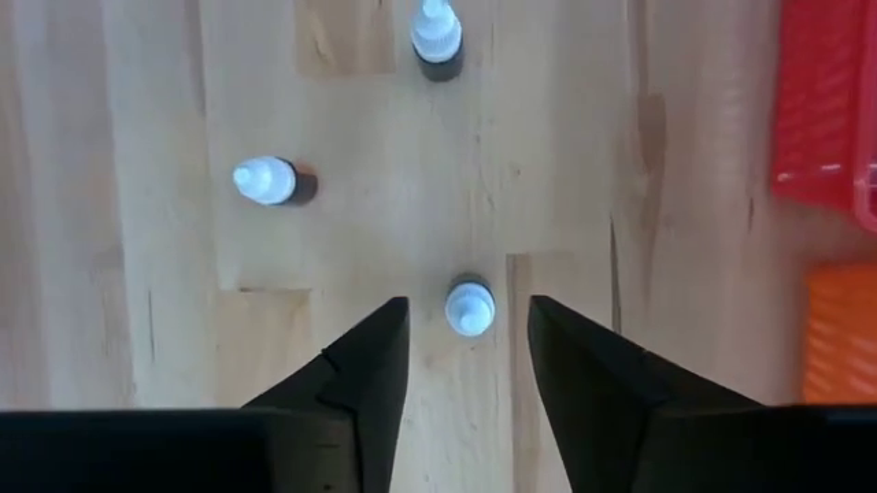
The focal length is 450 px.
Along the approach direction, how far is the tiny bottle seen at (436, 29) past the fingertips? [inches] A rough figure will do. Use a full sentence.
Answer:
Projected onto the approach axis, the distance from the fingertips to the tiny bottle seen at (436, 29) comes to 3 in.
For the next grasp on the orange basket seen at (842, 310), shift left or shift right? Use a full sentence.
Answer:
Measured against the claw, the orange basket seen at (842, 310) lies right.
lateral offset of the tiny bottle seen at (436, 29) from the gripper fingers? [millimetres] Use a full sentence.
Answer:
The off-center distance of the tiny bottle seen at (436, 29) from the gripper centerline is 11 mm left.
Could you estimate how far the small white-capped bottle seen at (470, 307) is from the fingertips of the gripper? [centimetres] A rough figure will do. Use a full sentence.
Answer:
The distance separating the small white-capped bottle seen at (470, 307) from the fingertips is 4 cm.
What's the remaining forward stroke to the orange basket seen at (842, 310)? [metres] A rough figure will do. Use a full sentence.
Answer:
Looking down the gripper's axis, the fingertips are behind the orange basket seen at (842, 310) by 0.04 m.
